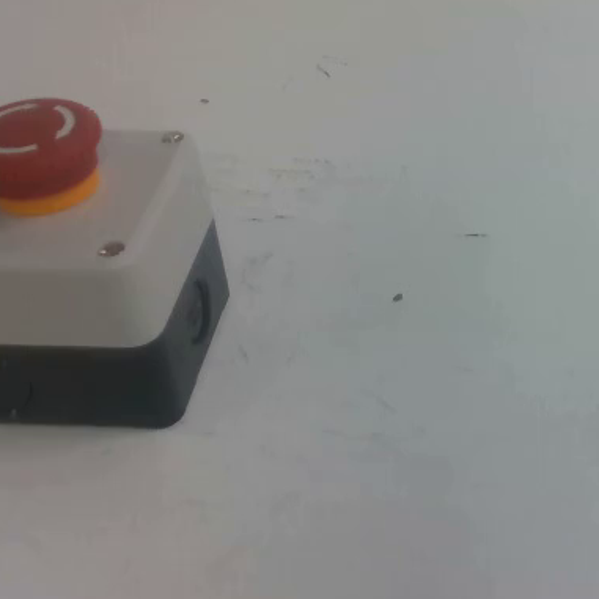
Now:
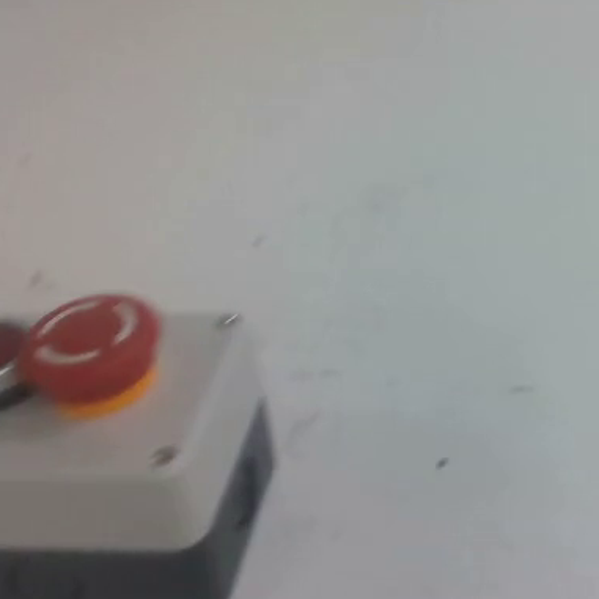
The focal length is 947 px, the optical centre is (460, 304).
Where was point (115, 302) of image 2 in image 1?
[56, 104]
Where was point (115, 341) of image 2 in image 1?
[56, 137]
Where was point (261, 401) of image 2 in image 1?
[212, 223]
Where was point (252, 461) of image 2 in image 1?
[205, 284]
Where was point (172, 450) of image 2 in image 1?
[119, 244]
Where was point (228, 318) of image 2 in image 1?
[175, 135]
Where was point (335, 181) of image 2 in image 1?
[292, 40]
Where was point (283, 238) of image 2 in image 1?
[238, 92]
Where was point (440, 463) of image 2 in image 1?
[395, 296]
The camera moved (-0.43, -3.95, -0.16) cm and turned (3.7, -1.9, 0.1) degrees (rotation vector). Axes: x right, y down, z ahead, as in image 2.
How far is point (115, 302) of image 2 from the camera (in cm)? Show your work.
Match in image 1: (56, 104)
Lens distortion: small
Without the rotation = (56, 104) rotated by (-3.7, 1.9, -0.1) degrees = (97, 170)
Disparity in y = 170 - 302 = -132 px
Pixels from centre = 170 - 304 = -134 px
Depth = (focal length · move down - pixels from centre · move ahead) / disparity = (947 · (-3.95) - (-134) · (-0.16)) / (-132) = (-3740.65 - 21.44) / (-132) = -3762.09 / (-132) = 28.5 cm
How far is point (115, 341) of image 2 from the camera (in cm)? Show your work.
Match in image 1: (56, 137)
Lens distortion: small
Without the rotation = (56, 137) rotated by (-3.7, 1.9, -0.1) degrees = (96, 202)
Disparity in y = 202 - 341 = -139 px
Pixels from centre = 202 - 304 = -102 px
Depth = (focal length · move down - pixels from centre · move ahead) / disparity = (947 · (-3.95) - (-102) · (-0.16)) / (-139) = (-3740.65 - 16.32) / (-139) = -3756.97 / (-139) = 27.0 cm
